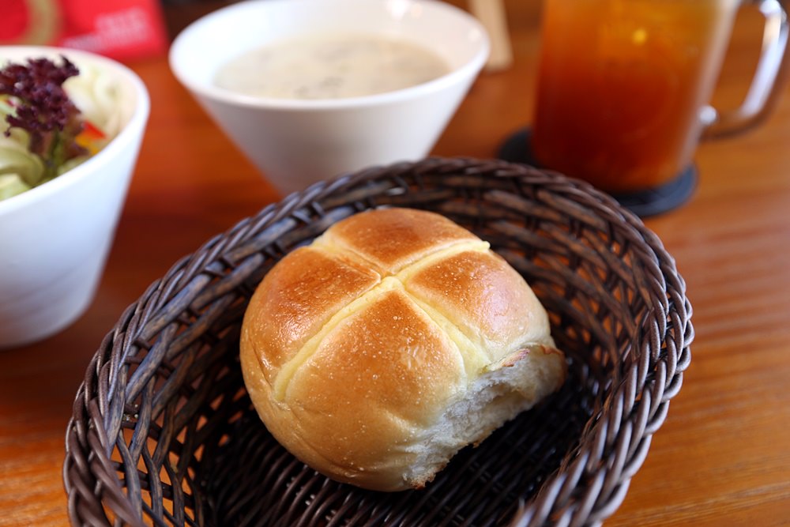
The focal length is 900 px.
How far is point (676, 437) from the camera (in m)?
0.305
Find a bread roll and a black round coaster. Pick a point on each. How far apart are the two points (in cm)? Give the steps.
Bread roll: pixel (393, 348), depth ≈ 27.5 cm
Black round coaster: pixel (628, 201), depth ≈ 39.4 cm
Offset across the image ≈ 11.6 cm
Depth offset = 39.4 - 27.5 = 11.9 cm
Distance = √(offset across the image² + depth offset²) = √(11.6² + 11.9²) = 16.6 cm
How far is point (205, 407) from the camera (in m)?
0.305
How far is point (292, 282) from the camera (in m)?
0.294
